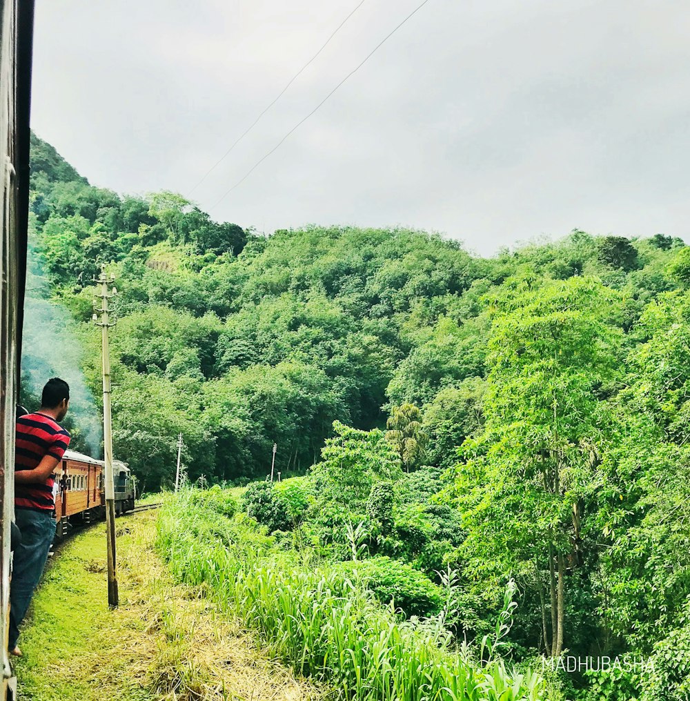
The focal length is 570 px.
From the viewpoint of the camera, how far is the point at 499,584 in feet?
42.7

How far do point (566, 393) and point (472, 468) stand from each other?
9.12 ft

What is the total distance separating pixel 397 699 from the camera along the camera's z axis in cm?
284

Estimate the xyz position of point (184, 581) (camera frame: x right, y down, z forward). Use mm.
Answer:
(-1630, 2345, 5824)

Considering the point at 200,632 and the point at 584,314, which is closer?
the point at 200,632

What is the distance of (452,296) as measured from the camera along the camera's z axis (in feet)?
165

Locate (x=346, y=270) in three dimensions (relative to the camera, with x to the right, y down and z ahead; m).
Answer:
(0.11, -8.76, 62.47)

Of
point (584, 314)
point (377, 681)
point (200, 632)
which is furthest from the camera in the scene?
point (584, 314)

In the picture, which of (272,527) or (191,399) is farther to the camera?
(191,399)

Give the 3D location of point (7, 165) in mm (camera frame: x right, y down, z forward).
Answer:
(-968, -530, 1646)

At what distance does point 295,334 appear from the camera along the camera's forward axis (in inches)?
2028

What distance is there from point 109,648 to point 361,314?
53306mm

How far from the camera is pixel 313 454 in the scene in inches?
1660

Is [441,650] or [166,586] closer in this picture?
[441,650]

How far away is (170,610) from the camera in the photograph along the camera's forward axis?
456 cm

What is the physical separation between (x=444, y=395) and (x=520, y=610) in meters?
19.2

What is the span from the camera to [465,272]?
170ft

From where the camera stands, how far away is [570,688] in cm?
1087

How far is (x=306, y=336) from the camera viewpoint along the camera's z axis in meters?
51.7

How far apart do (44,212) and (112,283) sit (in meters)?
43.9

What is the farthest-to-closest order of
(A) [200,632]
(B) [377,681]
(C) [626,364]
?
(C) [626,364] → (A) [200,632] → (B) [377,681]

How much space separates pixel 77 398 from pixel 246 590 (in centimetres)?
2383

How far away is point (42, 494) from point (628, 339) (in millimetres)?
20001
